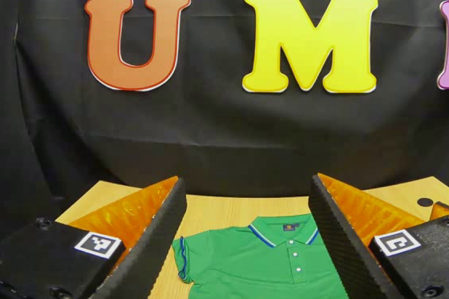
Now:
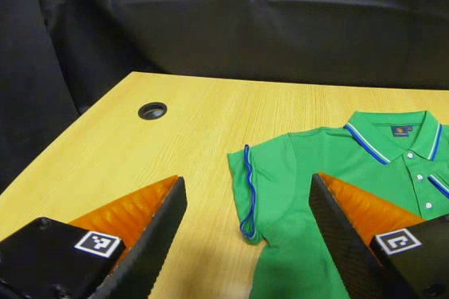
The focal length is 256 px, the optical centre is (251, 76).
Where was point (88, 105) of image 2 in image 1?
[63, 197]
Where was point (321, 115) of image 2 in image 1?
[234, 218]
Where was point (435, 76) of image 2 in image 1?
hidden
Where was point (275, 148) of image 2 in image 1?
[201, 238]
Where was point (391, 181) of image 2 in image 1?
[274, 257]
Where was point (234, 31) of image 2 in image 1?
[173, 162]
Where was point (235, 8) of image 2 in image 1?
[173, 147]
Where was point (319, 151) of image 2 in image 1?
[229, 240]
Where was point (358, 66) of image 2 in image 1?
[263, 185]
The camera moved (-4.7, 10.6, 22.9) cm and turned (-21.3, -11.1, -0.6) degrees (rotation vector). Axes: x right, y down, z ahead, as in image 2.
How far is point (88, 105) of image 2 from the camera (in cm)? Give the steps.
Match in image 1: (63, 197)
Lens distortion: too large to triangulate
Depth ≈ 63.3 cm
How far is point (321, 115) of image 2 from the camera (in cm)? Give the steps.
Match in image 1: (234, 218)
Lens distortion: too large to triangulate
Depth ≈ 41.3 cm
